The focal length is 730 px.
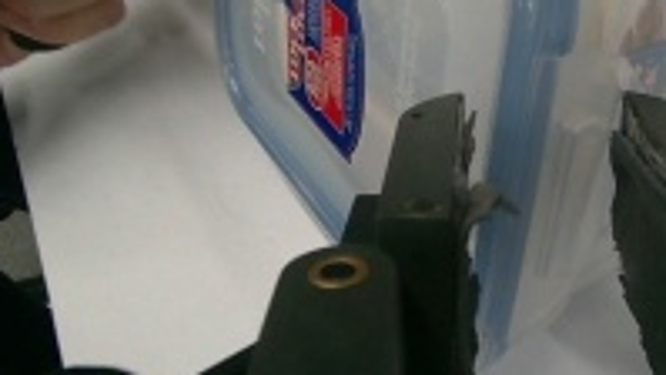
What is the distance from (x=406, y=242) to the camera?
0.231 ft

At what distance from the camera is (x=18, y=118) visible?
1.180 ft

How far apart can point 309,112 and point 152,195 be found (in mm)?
117

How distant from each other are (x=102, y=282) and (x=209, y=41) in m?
0.096

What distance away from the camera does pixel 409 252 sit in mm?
71

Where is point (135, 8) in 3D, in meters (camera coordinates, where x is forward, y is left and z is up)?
(0.343, 0.086, 0.081)

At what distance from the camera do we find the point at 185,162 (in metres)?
0.271

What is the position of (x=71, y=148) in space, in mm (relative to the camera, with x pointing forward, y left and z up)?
(321, 103, 17)

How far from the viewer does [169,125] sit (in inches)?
11.31

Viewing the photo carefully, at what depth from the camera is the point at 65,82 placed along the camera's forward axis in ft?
1.150

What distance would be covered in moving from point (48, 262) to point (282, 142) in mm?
141

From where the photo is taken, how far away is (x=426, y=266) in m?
0.071

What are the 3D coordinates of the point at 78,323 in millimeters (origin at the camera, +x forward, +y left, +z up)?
(268, 81, -44)

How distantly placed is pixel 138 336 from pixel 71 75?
15.2 cm

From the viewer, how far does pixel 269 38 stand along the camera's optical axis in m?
0.178

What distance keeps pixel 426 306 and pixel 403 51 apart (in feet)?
0.186

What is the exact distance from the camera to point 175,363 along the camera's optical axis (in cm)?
23.1
